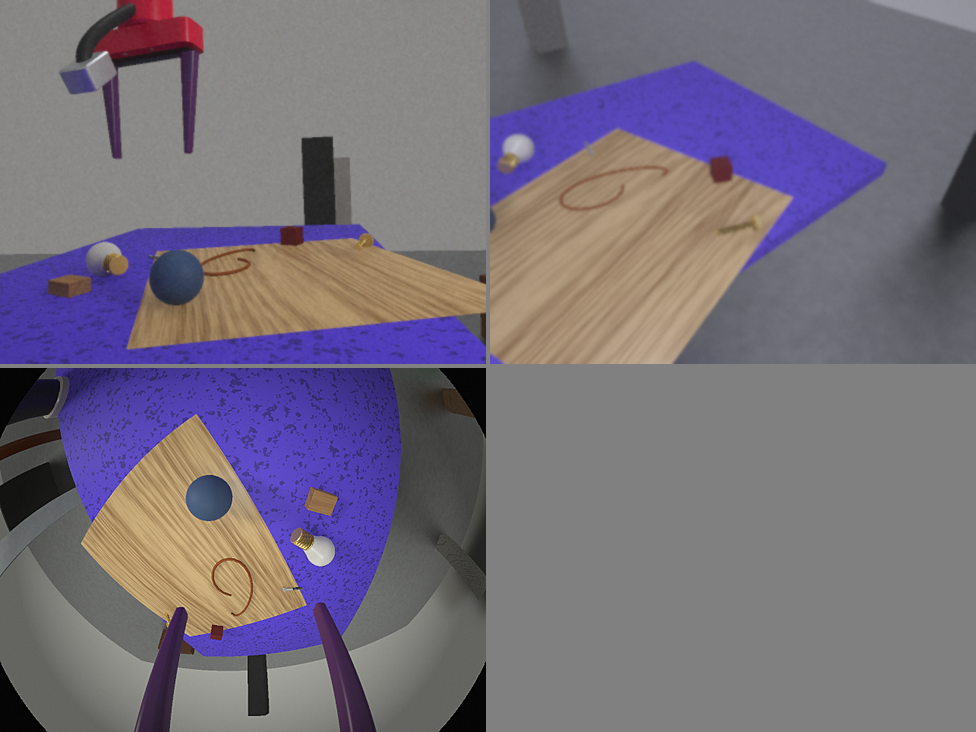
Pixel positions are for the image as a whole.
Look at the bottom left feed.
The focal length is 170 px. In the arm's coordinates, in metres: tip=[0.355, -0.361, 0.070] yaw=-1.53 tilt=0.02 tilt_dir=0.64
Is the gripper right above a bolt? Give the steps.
Bolt: at (291, 588)
Where the gripper would land: (247, 514)
Error right in the image ≈ 0.090 m
Error up in the image ≈ -0.159 m
Image right, in the arm's axes = (cos(yaw), sin(yaw)) = (cos(-1.53), sin(-1.53)) = (0.041, -0.999)
Image up, in the arm's axes = (-sin(yaw), cos(yaw)) = (0.999, 0.041)
Move = error right × image right + error up × image up = 0.090 × (0.041, -0.999) + (-0.159) × (0.999, 0.041) = (-0.155, -0.096) m
Target = tip + move = (0.355, -0.361) + (-0.155, -0.096) = (0.200, -0.457) m
Length of the move = √((-0.155)² + (-0.096)²) = 0.182 m
Lined up (within 0.02 m)? 0.182 ≥ 0.02, so no
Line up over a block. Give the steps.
Block: at (321, 501)
Where the gripper would land: (247, 514)
Error right in the image ≈ 0.100 m
Error up in the image ≈ 0.027 m
Image right, in the arm's axes = (cos(yaw), sin(yaw)) = (cos(-1.53), sin(-1.53)) = (0.041, -0.999)
Image up, in the arm's axes = (-sin(yaw), cos(yaw)) = (0.999, 0.041)
Move = error right × image right + error up × image up = 0.100 × (0.041, -0.999) + 0.027 × (0.999, 0.041) = (0.031, -0.099) m
Target = tip + move = (0.355, -0.361) + (0.031, -0.099) = (0.386, -0.460) m
Length of the move = √(0.031² + (-0.099)²) = 0.104 m
Lined up to begin with (within 0.02 m)? 0.104 ≥ 0.02, so no
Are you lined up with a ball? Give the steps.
Ball: at (209, 498)
Where the gripper would land: (247, 514)
Error right in the image ≈ -0.040 m
Error up in the image ≈ 0.044 m
Image right, in the arm's axes = (cos(yaw), sin(yaw)) = (cos(-1.53), sin(-1.53)) = (0.041, -0.999)
Image up, in the arm's axes = (-sin(yaw), cos(yaw)) = (0.999, 0.041)
Move = error right × image right + error up × image up = -0.040 × (0.041, -0.999) + 0.044 × (0.999, 0.041) = (0.042, 0.042) m
Target = tip + move = (0.355, -0.361) + (0.042, 0.042) = (0.397, -0.319) m
Length of the move = √(0.042² + 0.042²) = 0.059 m
Lined up (within 0.02 m)? 0.059 ≥ 0.02, so no
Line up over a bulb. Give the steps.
Bulb: at (314, 546)
Where the gripper would land: (247, 514)
Error right in the image ≈ 0.095 m
Error up in the image ≈ -0.034 m
Image right, in the arm's axes = (cos(yaw), sin(yaw)) = (cos(-1.53), sin(-1.53)) = (0.041, -0.999)
Image up, in the arm's axes = (-sin(yaw), cos(yaw)) = (0.999, 0.041)
Move = error right × image right + error up × image up = 0.095 × (0.041, -0.999) + (-0.034) × (0.999, 0.041) = (-0.030, -0.096) m
Target = tip + move = (0.355, -0.361) + (-0.030, -0.096) = (0.325, -0.457) m
Length of the move = √((-0.030)² + (-0.096)²) = 0.101 m
Lined up to begin with (within 0.02 m)? 0.101 ≥ 0.02, so no
